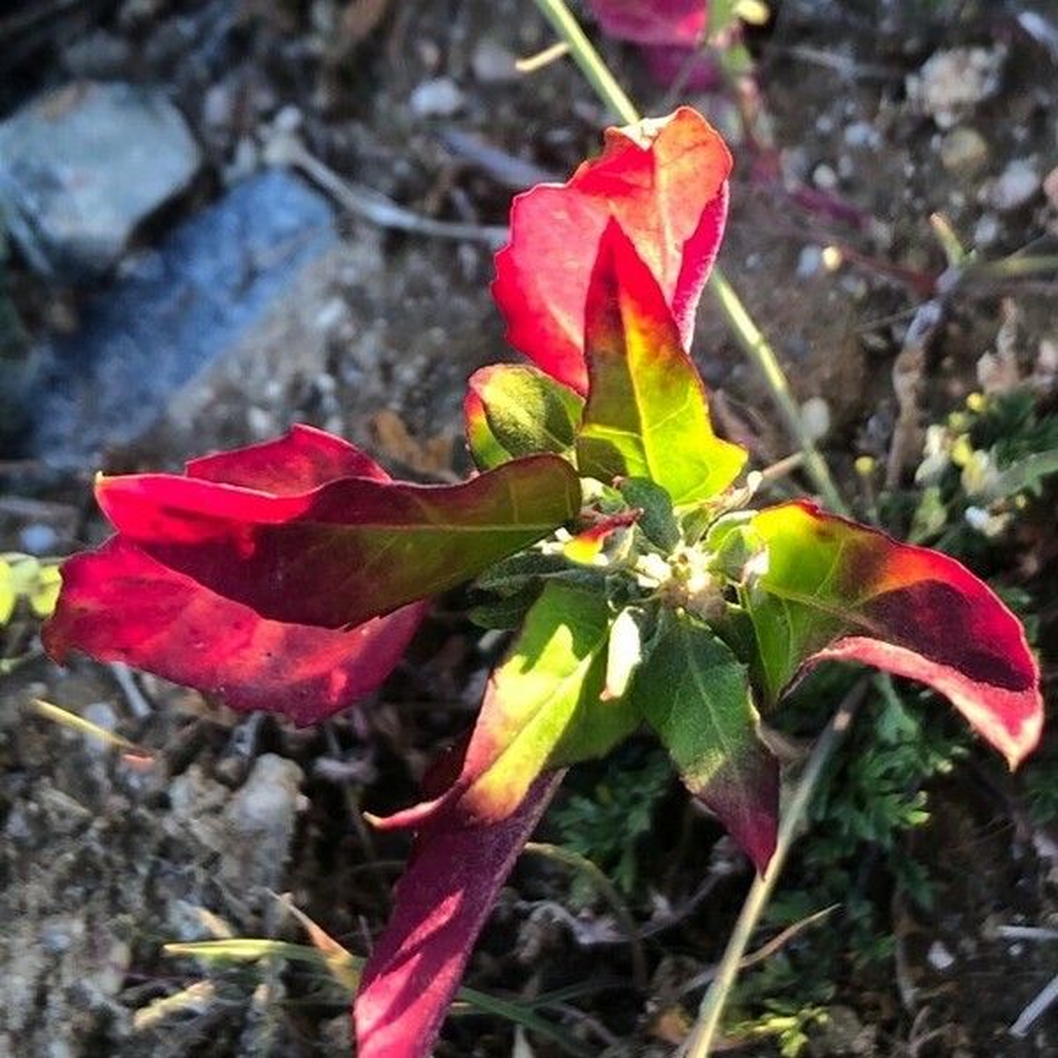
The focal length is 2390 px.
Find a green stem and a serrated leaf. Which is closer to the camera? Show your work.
Green stem: at (774, 385), depth ≈ 25.3 cm
Serrated leaf: at (341, 536), depth ≈ 20.3 cm
Depths: 20.3 < 25.3
Answer: serrated leaf
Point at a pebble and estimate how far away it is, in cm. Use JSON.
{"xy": [177, 318], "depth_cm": 29.3}
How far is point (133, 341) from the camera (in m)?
0.29
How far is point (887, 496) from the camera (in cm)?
25.3
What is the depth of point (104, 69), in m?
0.30
